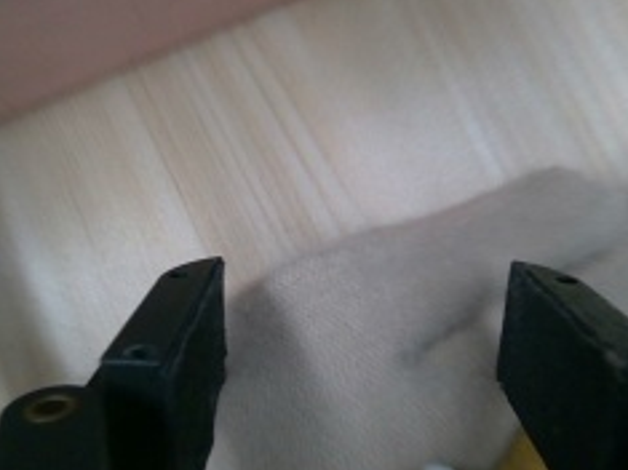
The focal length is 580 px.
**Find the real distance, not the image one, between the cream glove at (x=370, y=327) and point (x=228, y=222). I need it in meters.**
0.048 meters

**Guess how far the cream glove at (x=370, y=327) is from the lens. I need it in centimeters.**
12.8 centimeters

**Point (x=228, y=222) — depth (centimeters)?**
15.1 centimeters

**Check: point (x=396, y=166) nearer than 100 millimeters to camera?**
No

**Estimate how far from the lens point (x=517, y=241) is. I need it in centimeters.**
13.6 centimeters

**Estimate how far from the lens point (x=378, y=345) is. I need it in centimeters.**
12.6 centimeters

